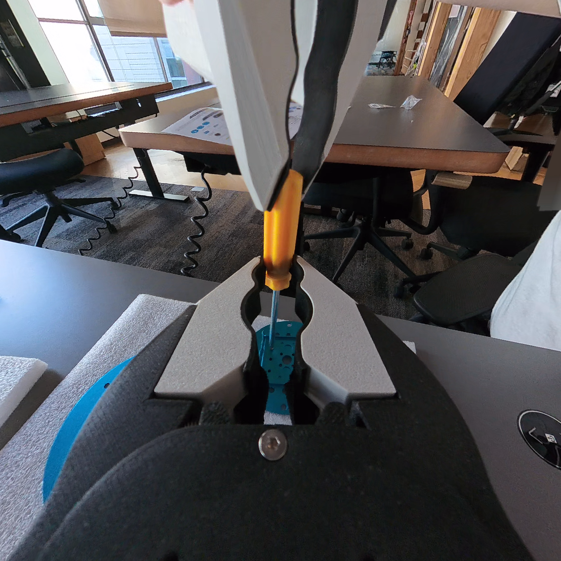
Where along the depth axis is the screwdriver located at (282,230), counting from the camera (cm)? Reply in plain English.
Relative to the camera, the screwdriver located at (282,230) sits at a depth of 11.5 cm.
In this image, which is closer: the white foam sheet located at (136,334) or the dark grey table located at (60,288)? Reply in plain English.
Between the white foam sheet located at (136,334) and the dark grey table located at (60,288), the one more in the foreground is the white foam sheet.
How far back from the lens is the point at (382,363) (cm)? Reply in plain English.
The point at (382,363) has a depth from the camera of 7.2 cm.
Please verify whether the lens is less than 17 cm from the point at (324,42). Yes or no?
yes
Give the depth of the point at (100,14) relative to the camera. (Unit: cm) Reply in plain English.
The distance from the camera to the point at (100,14) is 302.3 cm.
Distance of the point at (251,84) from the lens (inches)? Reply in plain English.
The point at (251,84) lies at roughly 2.7 in from the camera.
